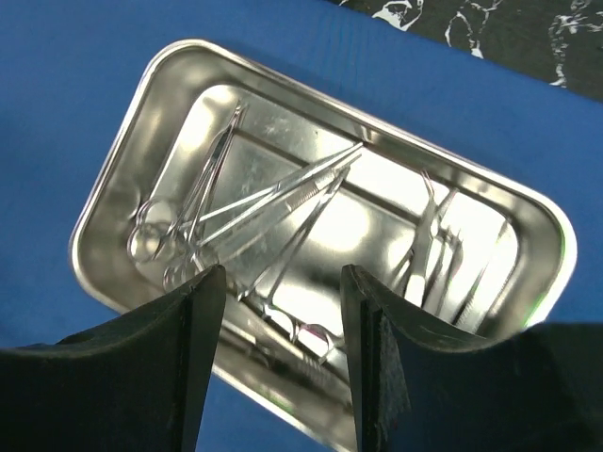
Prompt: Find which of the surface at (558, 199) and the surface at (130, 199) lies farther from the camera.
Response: the surface at (130, 199)

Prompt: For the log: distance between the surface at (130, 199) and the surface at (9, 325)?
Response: 142 mm

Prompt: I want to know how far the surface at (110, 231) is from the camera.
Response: 233 mm

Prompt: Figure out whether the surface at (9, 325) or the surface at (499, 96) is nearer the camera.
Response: the surface at (499, 96)

